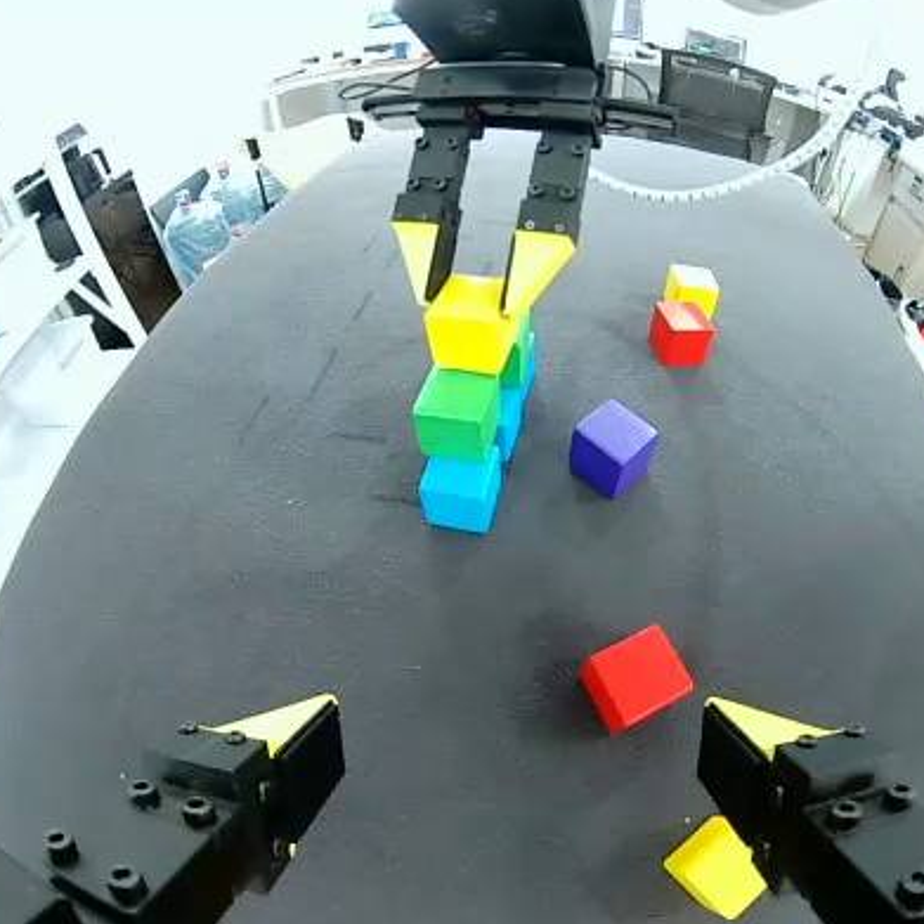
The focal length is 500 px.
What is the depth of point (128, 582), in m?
0.218
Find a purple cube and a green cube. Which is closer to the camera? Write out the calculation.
Purple cube: at (615, 443), depth ≈ 22.6 cm
Green cube: at (457, 407), depth ≈ 19.9 cm
Depths: 19.9 < 22.6
Closer: green cube
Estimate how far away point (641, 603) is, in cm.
21.8
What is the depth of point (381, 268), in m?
0.359
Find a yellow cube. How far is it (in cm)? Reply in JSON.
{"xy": [473, 336], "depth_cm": 19.0}
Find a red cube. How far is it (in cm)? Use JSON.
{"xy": [634, 677], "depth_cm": 17.3}
